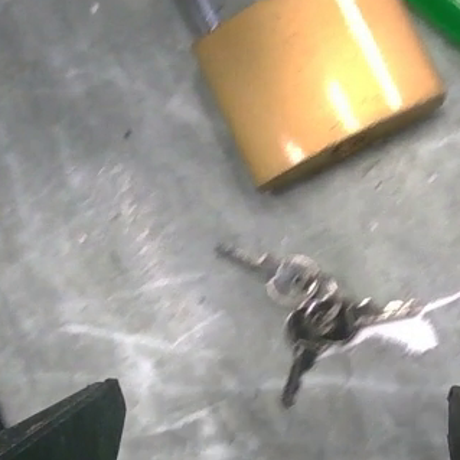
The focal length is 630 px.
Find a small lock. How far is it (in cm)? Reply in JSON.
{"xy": [320, 72], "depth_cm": 16.3}
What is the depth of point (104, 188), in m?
0.191
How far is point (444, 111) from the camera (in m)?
0.176
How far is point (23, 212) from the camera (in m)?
0.195
